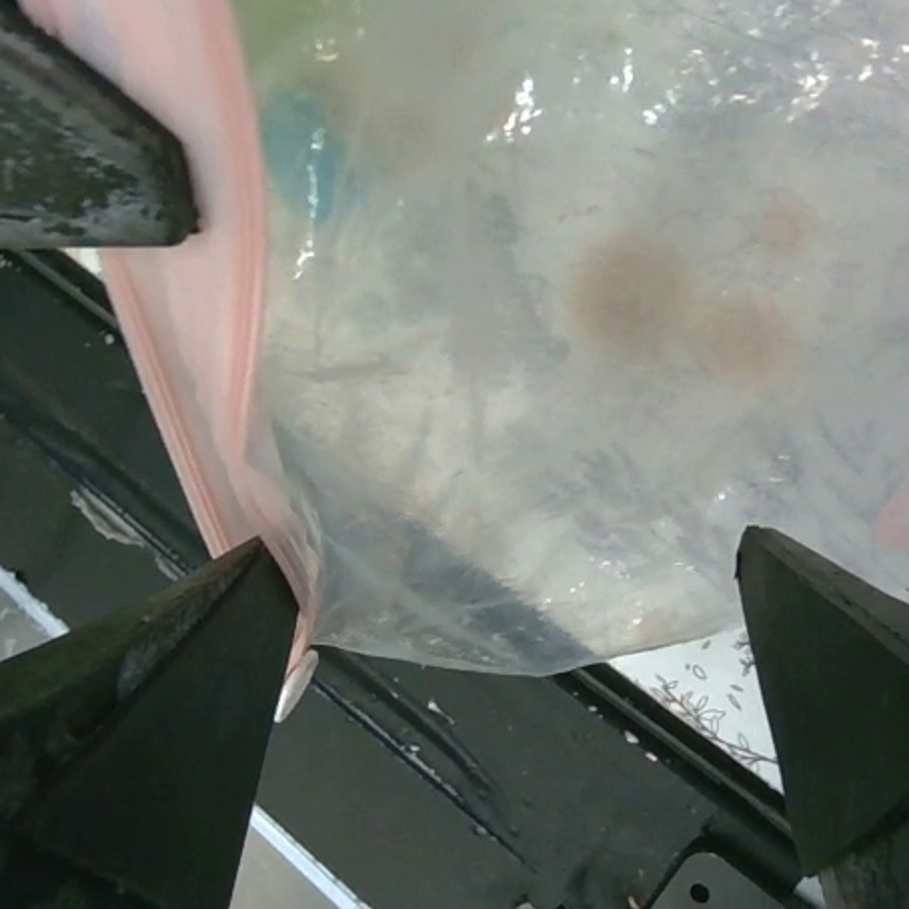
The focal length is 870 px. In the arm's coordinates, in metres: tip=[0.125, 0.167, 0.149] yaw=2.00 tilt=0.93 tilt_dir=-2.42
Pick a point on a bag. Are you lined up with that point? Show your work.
Bag: at (829, 243)
Where the gripper would land if lowered straight down: (682, 492)
Offset right in the picture ≈ 0.047 m
Offset up in the picture ≈ 0.079 m
Picture right, in the arm's axes = (cos(yaw), sin(yaw)) = (cos(2.00), sin(2.00)) = (-0.416, 0.909)
Picture up, in the arm's axes = (-sin(yaw), cos(yaw)) = (-0.909, -0.416)
Move = offset right · picture right + offset up · picture up = 0.047 · (-0.416, 0.909) + 0.079 · (-0.909, -0.416) = (-0.091, 0.010) m
Goal = tip + move = (0.125, 0.167) + (-0.091, 0.010) = (0.034, 0.177) m
Distance to move = √((-0.091)² + 0.010²) = 0.092 m
Lined up (within 0.02 m)? 0.092 ≥ 0.02, so no
